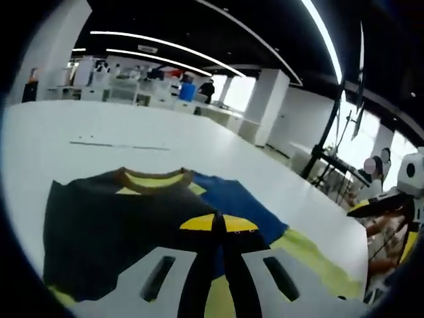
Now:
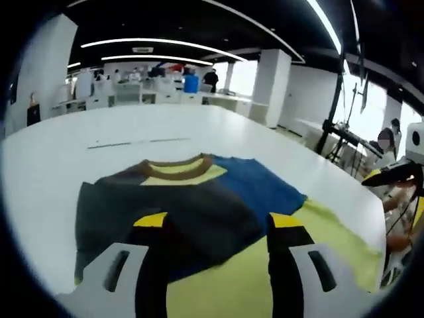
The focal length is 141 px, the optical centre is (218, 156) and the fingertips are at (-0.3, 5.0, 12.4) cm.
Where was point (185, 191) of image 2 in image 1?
[158, 207]
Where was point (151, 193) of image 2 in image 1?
[125, 204]
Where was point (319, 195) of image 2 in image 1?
[301, 225]
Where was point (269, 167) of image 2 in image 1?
[251, 191]
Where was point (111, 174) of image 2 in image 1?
[86, 177]
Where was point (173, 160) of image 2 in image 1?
[152, 172]
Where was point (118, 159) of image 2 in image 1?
[96, 161]
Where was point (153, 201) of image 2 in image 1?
[125, 214]
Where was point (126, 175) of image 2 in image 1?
[101, 181]
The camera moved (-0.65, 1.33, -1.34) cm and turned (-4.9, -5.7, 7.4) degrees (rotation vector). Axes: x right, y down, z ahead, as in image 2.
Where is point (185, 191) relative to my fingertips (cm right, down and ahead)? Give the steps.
In image 1: (158, 207)
Lens distortion: too large to triangulate
Depth ≈ 18.6 cm
Right of the camera ≈ -4.5 cm
Down from the camera ≈ 4.9 cm
Offset = (right, down, depth) − fingertips = (-4.5, 4.9, 18.6) − (-0.3, 5.0, 12.4) = (-4.2, -0.1, 6.2) cm
Would closing now pinch that exact spot? no
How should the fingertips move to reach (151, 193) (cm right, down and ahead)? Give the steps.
In image 1: (125, 204)
Lens distortion: too large to triangulate
Depth ≈ 16.8 cm
Right of the camera ≈ -8.9 cm
Down from the camera ≈ 4.9 cm
Offset = (right, down, depth) − fingertips = (-8.9, 4.9, 16.8) − (-0.3, 5.0, 12.4) = (-8.6, -0.1, 4.4) cm
Would closing now pinch that exact spot? no
